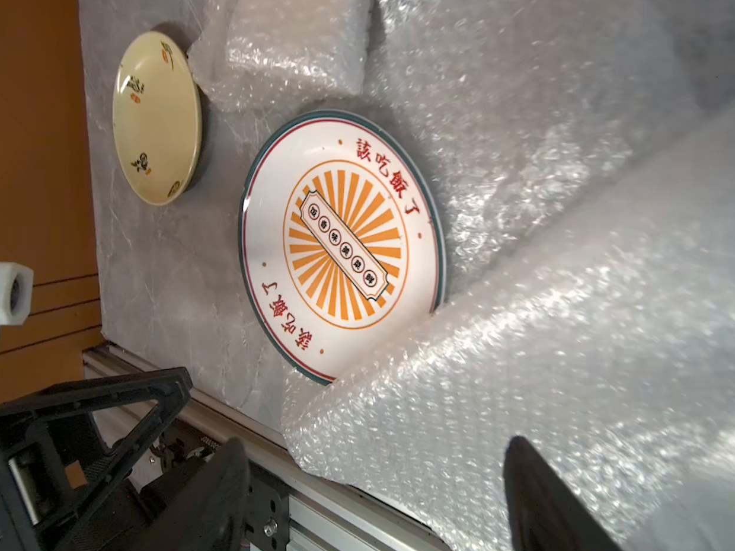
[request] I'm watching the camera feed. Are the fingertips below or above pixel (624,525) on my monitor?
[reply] The fingertips appear above pixel (624,525) in the frame.
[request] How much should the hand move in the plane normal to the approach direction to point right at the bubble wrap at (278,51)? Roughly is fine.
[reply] Left by 2 inches and up by 3 inches.
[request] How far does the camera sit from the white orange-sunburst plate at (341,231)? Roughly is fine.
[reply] Approximately 12 inches.
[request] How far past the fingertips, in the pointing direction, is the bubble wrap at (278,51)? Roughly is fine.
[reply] Approximately 8 inches.
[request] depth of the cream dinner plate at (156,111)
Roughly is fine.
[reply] Approximately 16 inches.
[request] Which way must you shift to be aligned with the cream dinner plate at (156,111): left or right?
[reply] Left.
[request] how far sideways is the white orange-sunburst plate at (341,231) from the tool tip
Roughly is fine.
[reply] Left by 1 inch.
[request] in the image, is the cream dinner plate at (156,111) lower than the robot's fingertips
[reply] No.
